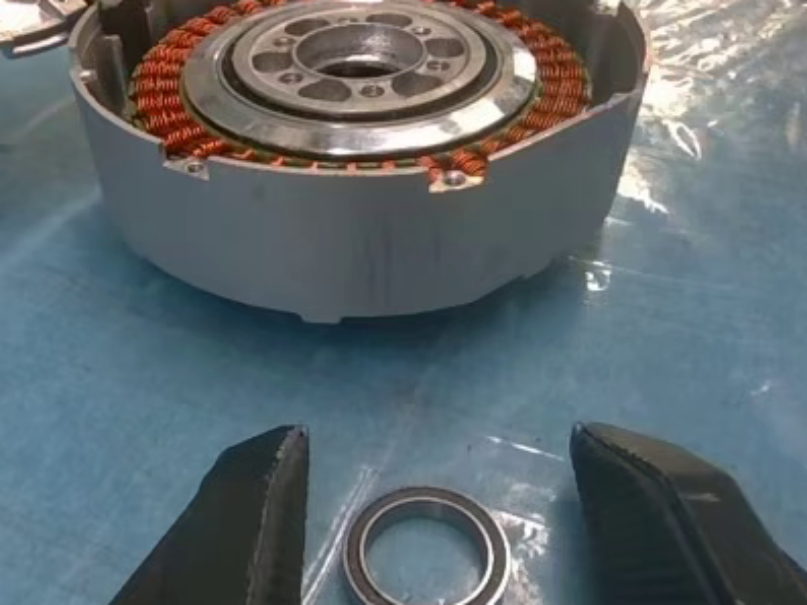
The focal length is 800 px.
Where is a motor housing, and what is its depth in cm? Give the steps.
Pixel: (362, 149)
Edges: (95, 152), (641, 94)
Size in pixels = sqrt((641 - 95)**2 + (152 - 94)**2) = 549 px
True size ~ 8.1 cm
Depth = focal length * true size / size in pixels = 800 * 8.1 / 549 = 11.8 cm
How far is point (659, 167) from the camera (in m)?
0.17
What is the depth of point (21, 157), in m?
0.17
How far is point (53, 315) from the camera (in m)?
0.13
